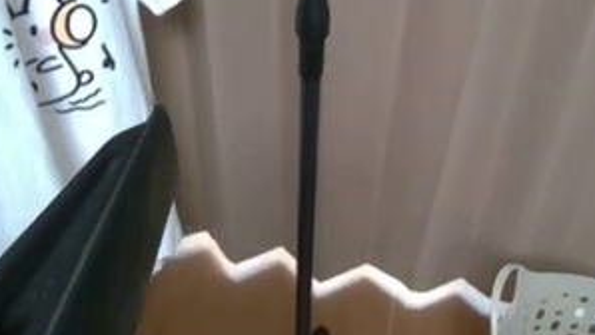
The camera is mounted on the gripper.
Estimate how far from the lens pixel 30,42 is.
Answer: It's about 28.7 inches away.
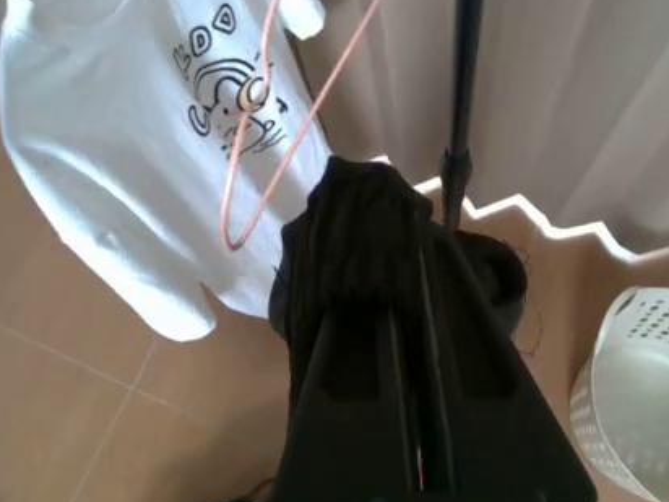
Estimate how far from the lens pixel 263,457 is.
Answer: It's about 48.2 inches away.
